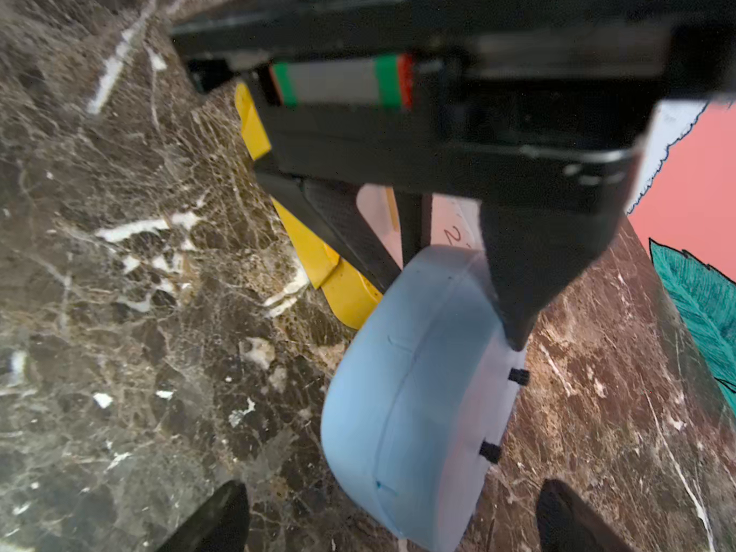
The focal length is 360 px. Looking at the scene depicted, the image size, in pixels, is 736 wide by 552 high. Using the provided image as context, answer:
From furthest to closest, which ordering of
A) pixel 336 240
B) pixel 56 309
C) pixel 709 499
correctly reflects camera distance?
pixel 709 499 > pixel 56 309 > pixel 336 240

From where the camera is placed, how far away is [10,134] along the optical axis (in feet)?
0.513

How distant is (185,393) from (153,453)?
23 millimetres

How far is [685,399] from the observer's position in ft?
1.044

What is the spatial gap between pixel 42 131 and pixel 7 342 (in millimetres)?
82

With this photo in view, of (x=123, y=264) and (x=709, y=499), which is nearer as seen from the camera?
(x=123, y=264)

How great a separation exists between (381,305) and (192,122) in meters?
0.144

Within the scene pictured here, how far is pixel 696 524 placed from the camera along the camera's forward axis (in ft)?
0.909

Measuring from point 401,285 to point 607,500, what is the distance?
250 mm

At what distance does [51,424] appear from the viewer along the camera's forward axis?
5.35 inches

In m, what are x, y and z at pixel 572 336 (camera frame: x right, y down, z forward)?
(0.161, 0.044, 0.272)

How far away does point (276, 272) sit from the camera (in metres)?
0.187

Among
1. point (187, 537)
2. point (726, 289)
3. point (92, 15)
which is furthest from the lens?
point (726, 289)

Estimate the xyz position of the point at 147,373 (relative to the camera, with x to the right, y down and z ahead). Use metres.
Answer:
(-0.090, 0.037, 0.152)

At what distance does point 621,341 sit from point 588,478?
118 millimetres

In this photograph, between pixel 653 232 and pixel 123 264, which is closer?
pixel 123 264

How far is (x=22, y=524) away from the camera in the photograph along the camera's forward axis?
126 mm

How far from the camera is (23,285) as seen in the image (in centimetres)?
14.4

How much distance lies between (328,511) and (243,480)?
4.1cm

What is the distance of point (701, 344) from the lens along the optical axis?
369 mm

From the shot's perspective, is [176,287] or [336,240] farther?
[176,287]

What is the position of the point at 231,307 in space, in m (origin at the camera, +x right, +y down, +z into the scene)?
(-0.063, 0.014, 0.173)

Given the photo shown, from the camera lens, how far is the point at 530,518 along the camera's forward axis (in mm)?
209
